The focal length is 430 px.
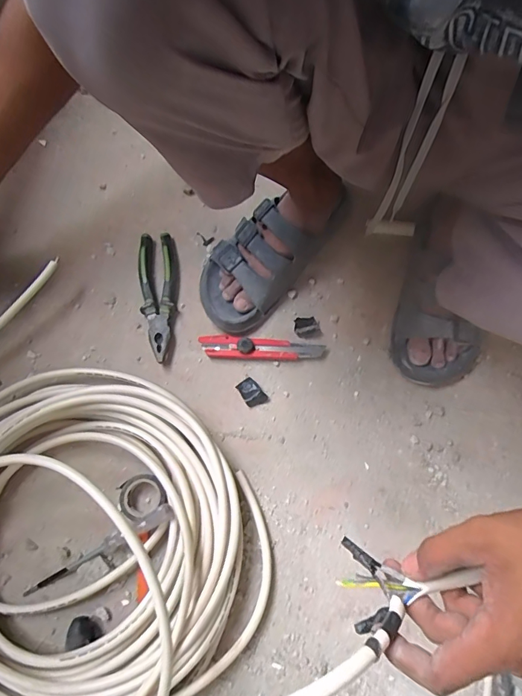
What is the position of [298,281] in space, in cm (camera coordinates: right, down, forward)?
(5.2, -9.2, 59.5)

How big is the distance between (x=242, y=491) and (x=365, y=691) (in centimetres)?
24.8

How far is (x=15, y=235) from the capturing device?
0.644 meters

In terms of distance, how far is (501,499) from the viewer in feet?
1.715

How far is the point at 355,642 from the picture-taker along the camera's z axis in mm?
485

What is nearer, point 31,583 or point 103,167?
point 31,583

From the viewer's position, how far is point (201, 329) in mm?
599

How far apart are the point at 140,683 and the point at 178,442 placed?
9.34 inches

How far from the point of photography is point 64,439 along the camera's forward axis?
0.534 m

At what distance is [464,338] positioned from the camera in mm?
542

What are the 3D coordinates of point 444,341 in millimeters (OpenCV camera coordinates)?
(235, -9, 551)

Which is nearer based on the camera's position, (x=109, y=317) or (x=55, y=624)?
(x=55, y=624)

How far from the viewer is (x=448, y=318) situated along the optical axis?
0.549m

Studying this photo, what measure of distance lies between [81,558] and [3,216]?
495 mm

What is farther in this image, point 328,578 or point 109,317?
point 109,317

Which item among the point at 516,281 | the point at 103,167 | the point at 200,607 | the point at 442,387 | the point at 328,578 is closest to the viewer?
the point at 516,281

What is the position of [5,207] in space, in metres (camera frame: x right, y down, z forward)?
(-0.387, -0.212, 0.652)

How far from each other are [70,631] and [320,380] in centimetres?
40.6

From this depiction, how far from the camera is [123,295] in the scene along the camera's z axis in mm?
615

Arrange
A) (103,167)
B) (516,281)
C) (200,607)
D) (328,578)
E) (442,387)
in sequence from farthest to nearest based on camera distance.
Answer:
(103,167), (442,387), (328,578), (200,607), (516,281)

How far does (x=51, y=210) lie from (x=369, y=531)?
2.113 ft

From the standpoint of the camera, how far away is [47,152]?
2.266ft

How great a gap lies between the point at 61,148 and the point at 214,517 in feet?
2.014
